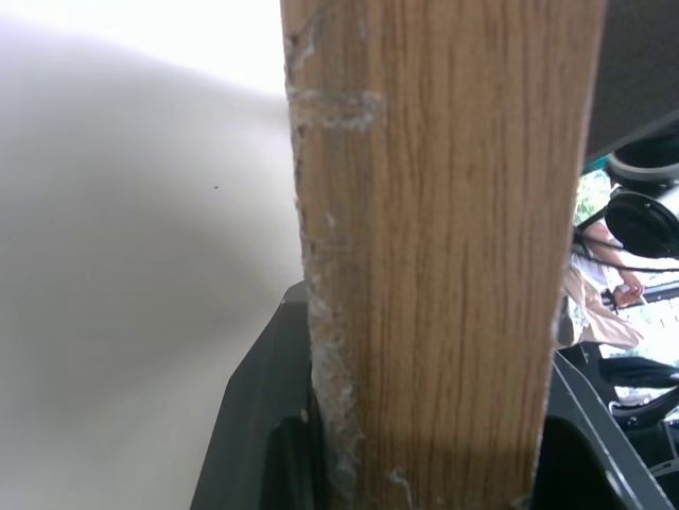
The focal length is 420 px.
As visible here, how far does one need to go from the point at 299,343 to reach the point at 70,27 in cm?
15.2

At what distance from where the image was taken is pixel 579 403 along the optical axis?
66 mm

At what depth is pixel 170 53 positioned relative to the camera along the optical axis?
0.176m

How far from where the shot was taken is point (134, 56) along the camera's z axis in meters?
0.163

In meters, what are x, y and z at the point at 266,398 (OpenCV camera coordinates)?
(-0.011, 0.021, 0.062)

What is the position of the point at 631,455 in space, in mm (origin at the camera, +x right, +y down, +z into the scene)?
(43, 30, 61)

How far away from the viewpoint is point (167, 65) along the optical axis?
0.173 metres

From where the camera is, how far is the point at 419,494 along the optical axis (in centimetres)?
6.1

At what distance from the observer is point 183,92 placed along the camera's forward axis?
0.175 meters

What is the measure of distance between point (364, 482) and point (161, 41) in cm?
18.5

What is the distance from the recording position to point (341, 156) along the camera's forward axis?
0.055 meters

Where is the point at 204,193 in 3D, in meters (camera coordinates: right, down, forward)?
(-0.055, -0.025, 0.169)

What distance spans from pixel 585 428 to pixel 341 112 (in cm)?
5.8

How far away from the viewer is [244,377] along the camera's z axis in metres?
0.067

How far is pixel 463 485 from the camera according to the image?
0.061 m
